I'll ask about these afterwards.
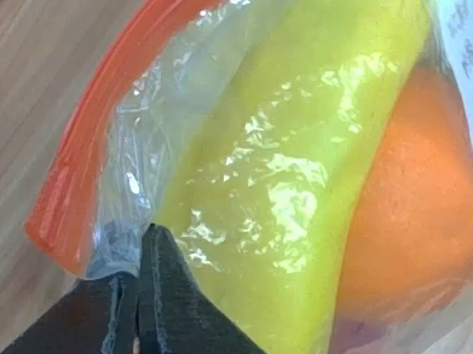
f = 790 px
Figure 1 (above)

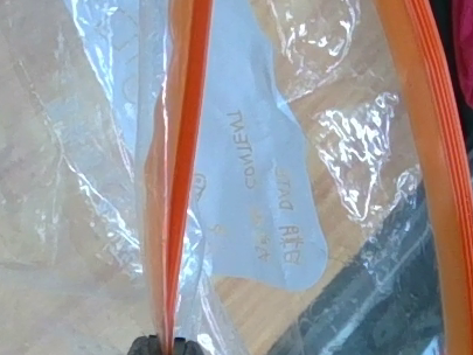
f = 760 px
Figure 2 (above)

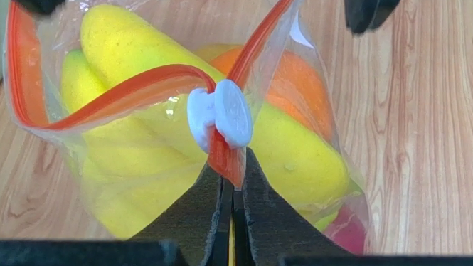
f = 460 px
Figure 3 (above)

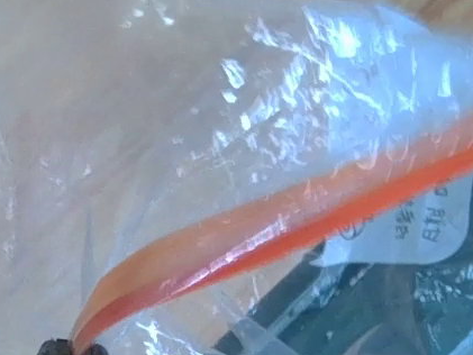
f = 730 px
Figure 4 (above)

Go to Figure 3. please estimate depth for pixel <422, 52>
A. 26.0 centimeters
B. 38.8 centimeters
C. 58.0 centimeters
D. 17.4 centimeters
B
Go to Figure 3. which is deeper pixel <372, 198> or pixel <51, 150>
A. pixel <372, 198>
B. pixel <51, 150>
B
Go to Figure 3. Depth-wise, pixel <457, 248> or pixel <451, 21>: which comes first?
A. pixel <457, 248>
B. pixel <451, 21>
A
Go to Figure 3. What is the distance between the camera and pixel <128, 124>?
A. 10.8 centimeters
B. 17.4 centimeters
B
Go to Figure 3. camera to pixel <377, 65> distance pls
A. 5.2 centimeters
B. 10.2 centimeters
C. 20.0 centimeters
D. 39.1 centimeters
D
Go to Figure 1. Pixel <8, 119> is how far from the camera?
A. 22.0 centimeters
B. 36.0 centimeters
B
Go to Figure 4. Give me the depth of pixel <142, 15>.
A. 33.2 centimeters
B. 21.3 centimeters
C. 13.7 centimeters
A
